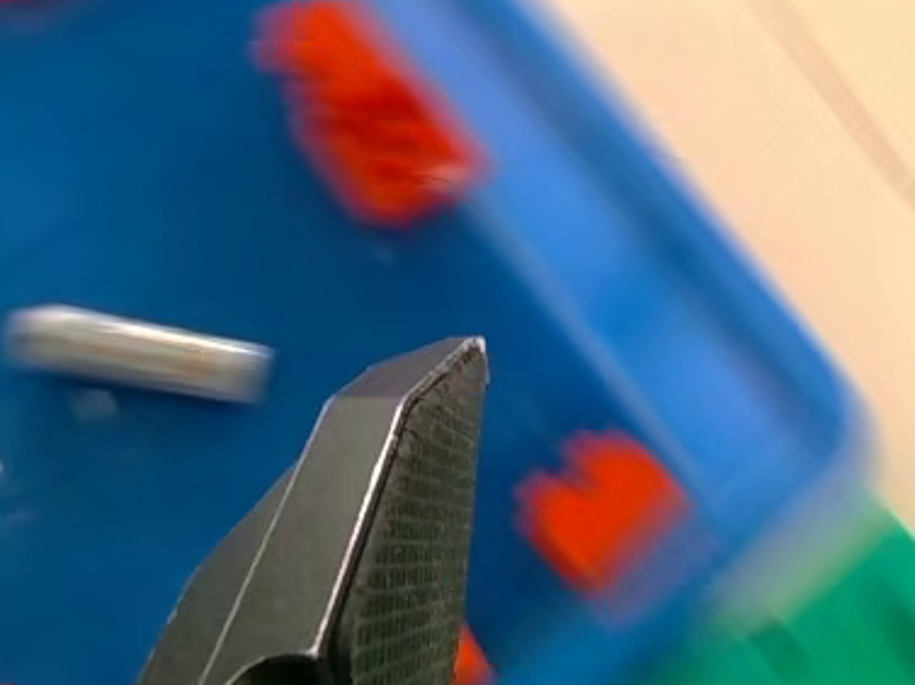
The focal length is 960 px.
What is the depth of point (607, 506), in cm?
19.0
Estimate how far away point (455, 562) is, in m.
0.088
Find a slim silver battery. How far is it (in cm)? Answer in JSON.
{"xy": [61, 338], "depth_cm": 19.5}
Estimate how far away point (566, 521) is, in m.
0.189
